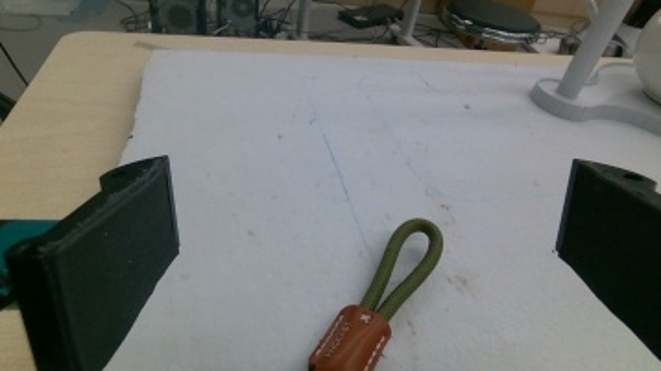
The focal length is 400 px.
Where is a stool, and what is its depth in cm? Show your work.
Location: (488, 19)
Edge pixels: (443, 14), (538, 37)
Apparent span = sqrt((538 - 443)^2 + (37 - 14)^2) = 98 px
True span: about 29.7 cm
Depth = focal length * true span / apparent span = 400 * 29.7 / 98 = 121.2 cm
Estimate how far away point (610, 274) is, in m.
0.081
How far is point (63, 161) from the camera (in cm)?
26.7
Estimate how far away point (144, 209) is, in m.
0.077
